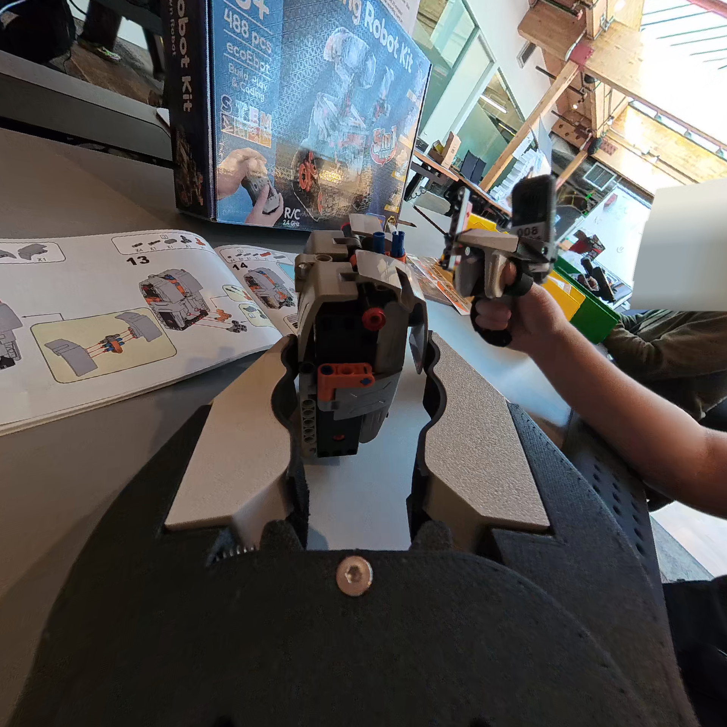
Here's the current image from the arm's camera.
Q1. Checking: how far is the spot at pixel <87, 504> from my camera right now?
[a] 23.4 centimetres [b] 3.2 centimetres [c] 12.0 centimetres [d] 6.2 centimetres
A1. c

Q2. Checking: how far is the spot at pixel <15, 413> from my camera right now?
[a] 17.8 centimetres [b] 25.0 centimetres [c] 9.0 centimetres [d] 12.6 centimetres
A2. d

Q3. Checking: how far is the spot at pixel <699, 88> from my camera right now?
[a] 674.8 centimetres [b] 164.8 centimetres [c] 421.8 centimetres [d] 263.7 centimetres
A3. c

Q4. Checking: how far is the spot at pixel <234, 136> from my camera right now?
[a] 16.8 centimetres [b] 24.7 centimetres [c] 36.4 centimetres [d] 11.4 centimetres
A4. b

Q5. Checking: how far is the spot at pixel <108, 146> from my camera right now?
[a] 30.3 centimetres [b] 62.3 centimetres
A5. a

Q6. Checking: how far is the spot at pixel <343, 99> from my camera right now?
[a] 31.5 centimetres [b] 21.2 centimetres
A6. a

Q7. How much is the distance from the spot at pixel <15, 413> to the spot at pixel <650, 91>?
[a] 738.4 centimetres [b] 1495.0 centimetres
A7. a

